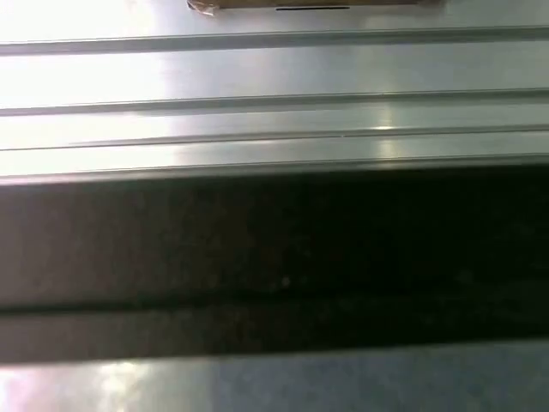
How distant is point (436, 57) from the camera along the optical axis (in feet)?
0.660

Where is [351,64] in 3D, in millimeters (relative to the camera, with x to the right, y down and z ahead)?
(46, -86, 201)

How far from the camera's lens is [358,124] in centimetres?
20.0

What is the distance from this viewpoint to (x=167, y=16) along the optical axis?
0.201 metres

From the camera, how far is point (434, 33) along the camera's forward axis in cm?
20.2

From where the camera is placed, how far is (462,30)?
0.663 feet

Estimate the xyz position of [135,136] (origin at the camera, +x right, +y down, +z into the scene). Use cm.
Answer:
(-8.1, -4.3, 19.9)

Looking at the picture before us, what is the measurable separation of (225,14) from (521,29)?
0.582 ft

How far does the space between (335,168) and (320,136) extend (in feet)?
0.070

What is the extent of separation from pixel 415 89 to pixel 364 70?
0.032m

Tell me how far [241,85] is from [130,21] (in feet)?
0.254

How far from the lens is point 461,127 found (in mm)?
200

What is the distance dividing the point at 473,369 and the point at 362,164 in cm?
12.2

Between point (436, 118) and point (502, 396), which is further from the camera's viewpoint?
point (436, 118)

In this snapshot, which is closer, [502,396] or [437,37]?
[502,396]

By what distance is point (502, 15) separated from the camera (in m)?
0.202

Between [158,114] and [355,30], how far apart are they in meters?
0.127

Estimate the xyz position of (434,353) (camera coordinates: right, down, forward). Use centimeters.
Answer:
(8.2, 7.3, 17.1)

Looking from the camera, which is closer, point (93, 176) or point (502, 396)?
point (502, 396)

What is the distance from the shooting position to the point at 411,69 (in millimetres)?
201

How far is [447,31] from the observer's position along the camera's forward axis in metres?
0.202
